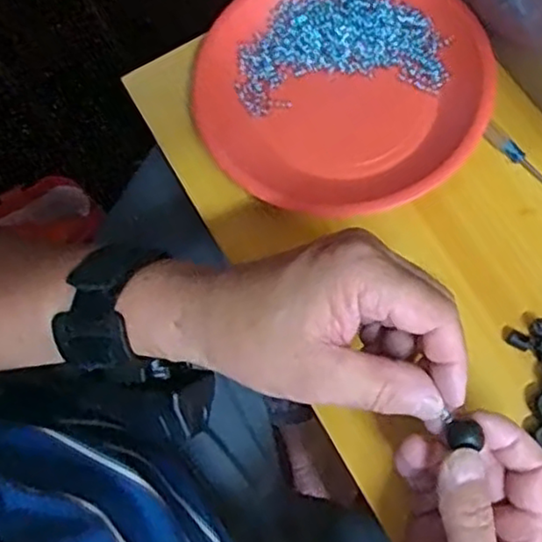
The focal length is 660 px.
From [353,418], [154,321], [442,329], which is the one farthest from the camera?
[353,418]

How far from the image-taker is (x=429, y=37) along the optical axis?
1.457 ft

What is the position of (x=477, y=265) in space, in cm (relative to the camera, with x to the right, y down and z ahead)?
(13.0, -0.3, 40.2)

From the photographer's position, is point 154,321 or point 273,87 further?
point 273,87

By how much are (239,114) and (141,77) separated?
80 mm

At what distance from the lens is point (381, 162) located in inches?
17.29

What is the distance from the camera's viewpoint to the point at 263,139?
0.458m

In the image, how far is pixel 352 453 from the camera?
1.259 ft

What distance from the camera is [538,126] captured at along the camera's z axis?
440mm

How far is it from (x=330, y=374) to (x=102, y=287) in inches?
4.41

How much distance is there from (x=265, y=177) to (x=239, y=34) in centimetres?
10.7

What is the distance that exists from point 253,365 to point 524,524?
15.4 centimetres

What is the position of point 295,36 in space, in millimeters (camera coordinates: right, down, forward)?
(18, -167, 464)

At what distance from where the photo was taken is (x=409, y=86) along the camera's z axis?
0.448m

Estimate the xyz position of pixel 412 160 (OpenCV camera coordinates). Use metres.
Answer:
(0.095, -0.073, 0.430)

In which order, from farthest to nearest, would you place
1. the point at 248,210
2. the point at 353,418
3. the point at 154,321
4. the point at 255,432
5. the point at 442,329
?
the point at 255,432
the point at 248,210
the point at 353,418
the point at 154,321
the point at 442,329

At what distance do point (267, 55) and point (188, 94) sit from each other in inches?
2.45

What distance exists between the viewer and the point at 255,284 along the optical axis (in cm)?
29.8

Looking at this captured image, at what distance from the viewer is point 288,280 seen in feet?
0.949

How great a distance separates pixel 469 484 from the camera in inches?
11.73

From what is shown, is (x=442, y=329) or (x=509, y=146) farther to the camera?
(x=509, y=146)

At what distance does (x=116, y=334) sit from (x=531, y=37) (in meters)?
0.321

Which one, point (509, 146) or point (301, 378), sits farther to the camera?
point (509, 146)
